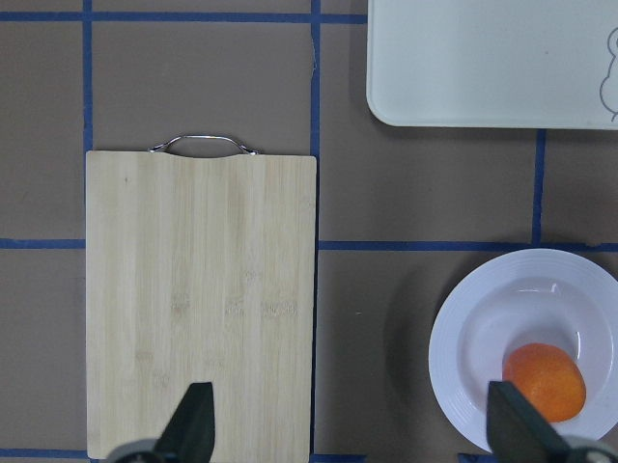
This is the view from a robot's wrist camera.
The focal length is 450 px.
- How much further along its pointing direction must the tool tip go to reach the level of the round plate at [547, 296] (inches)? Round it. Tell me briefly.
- About 12in along the axis.
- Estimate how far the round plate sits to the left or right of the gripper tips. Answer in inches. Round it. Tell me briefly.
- 9in right, more or less.
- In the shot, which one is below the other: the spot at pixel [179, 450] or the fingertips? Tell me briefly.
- In the shot, the spot at pixel [179, 450] is below the fingertips.
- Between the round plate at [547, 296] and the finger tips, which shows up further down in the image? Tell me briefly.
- The finger tips are further down in the image.
